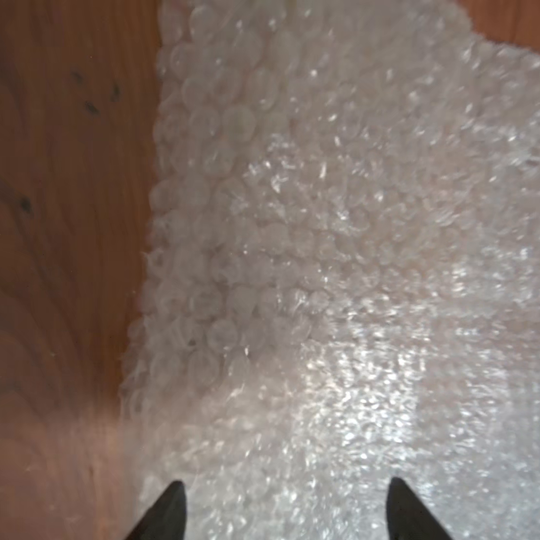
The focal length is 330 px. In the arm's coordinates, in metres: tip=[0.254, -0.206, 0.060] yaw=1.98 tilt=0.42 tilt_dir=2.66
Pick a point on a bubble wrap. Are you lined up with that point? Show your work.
Bubble wrap: pixel (451, 292)
Spot straight below the gripper: (258, 410)
Offset right in the image ≈ 0.081 m
Offset up in the image ≈ 0.042 m
Image right, in the arm's axes = (cos(yaw), sin(yaw)) = (cos(1.98), sin(1.98)) = (-0.398, 0.917)
Image up, in the arm's axes = (-sin(yaw), cos(yaw)) = (-0.917, -0.398)
Move = offset right × image right + offset up × image up = 0.081 × (-0.398, 0.917) + 0.042 × (-0.917, -0.398) = (-0.071, 0.058) m
Goal = tip + move = (0.254, -0.206) + (-0.071, 0.058) = (0.183, -0.148) m
Length of the move = √((-0.071)² + 0.058²) = 0.092 m
Lined up (within 0.02 m)? 0.092 ≥ 0.02, so no
